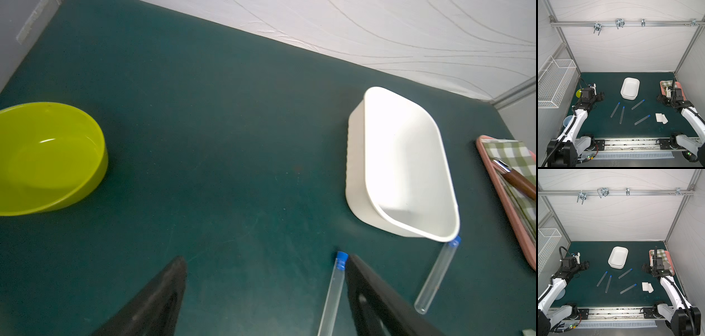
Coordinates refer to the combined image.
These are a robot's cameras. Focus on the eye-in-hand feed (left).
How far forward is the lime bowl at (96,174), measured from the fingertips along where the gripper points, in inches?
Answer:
Estimated 4.4 in.
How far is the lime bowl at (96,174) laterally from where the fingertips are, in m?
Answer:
0.181 m to the left, roughly.
